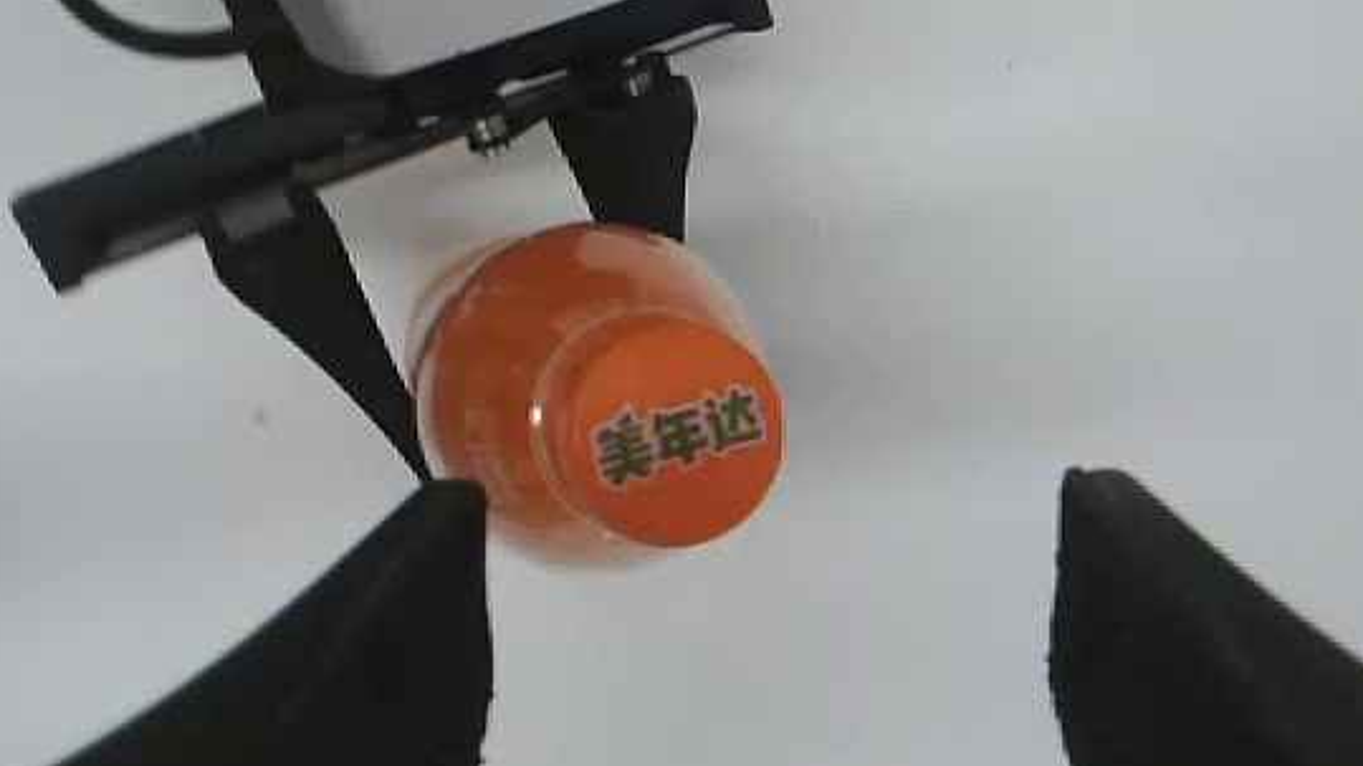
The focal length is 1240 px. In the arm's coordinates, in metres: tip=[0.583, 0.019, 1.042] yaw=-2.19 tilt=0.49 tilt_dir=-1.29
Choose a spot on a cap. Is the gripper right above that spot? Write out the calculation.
Cap: pixel (681, 433)
Going straight down, the gripper lands at: (677, 494)
Offset right in the image ≈ 0.001 m
Offset up in the image ≈ 0.008 m
Image right, in the arm's axes = (cos(yaw), sin(yaw)) = (cos(-2.19), sin(-2.19)) = (-0.580, -0.814)
Image up, in the arm's axes = (-sin(yaw), cos(yaw)) = (0.814, -0.580)
Move = offset right × image right + offset up × image up = 0.001 × (-0.580, -0.814) + 0.008 × (0.814, -0.580) = (0.006, -0.005) m
Goal = tip + move = (0.583, 0.019) + (0.006, -0.005) = (0.589, 0.014) m
Length of the move = √(0.006² + (-0.005)²) = 0.008 m
Lined up (within 0.02 m)? 0.008 < 0.02, so yes
